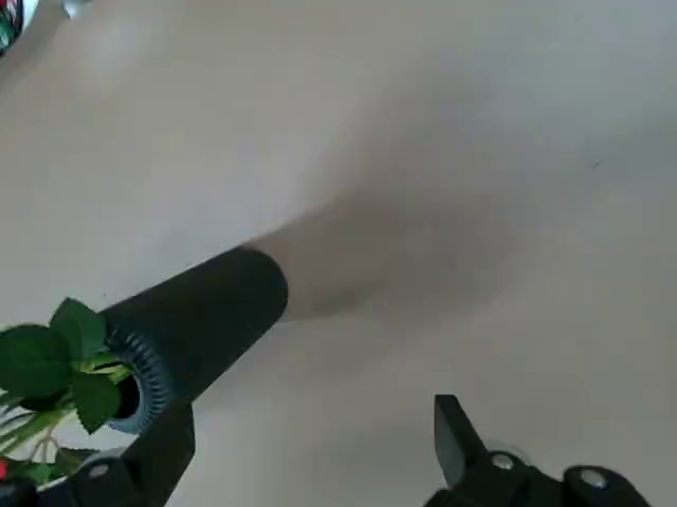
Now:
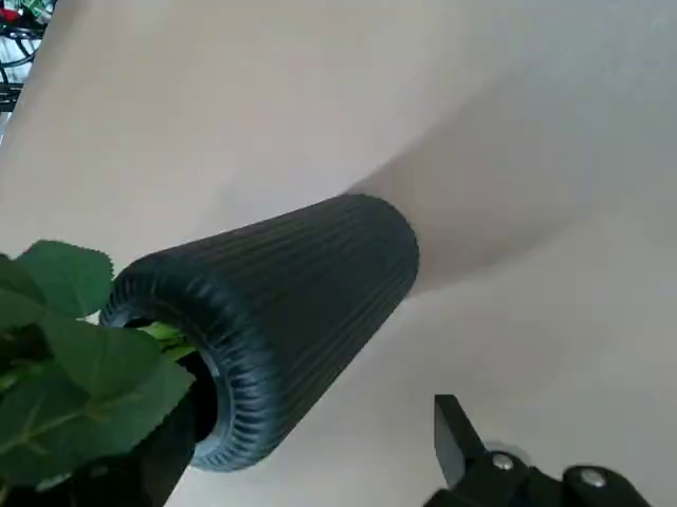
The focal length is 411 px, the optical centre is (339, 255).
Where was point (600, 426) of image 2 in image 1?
[385, 413]
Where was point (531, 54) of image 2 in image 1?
[361, 188]
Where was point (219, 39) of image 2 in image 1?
[157, 118]
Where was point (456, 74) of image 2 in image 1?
[318, 187]
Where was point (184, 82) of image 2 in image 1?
[126, 140]
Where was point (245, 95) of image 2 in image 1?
[174, 163]
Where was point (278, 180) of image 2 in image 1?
[194, 227]
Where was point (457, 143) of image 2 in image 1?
[315, 230]
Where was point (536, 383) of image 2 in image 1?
[352, 385]
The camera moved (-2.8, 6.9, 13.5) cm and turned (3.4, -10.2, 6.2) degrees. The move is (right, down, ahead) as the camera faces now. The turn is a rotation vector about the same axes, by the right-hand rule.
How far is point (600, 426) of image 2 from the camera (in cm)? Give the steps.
In image 1: (385, 413)
Lens distortion: small
Corrected for the turn = (385, 413) rotated by (-3.4, 10.2, -6.2) degrees = (483, 438)
Disparity in x = 483 - 600 = -117 px
Pixels from centre = 483 - 339 = 144 px
Depth = (focal length * move right - pixels from centre * move ahead) / disparity = (411 * (-2.8) - 144 * 13.5) / (-117) = (-1150.8 - 1944) / (-117) = -3094.8 / (-117) = 26.5 cm
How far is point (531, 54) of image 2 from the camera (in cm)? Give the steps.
In image 1: (361, 188)
Lens distortion: small
Corrected for the turn = (361, 188) rotated by (-3.4, 10.2, -6.2) degrees = (429, 206)
Disparity in y = 206 - 54 = 152 px
Pixels from centre = 206 - 255 = -49 px
Depth = (focal length * move down - pixels from centre * move ahead) / disparity = (411 * 6.9 - (-49) * 13.5) / 152 = (2835.9 - (-661.5)) / 152 = 3497.4 / 152 = 23.0 cm
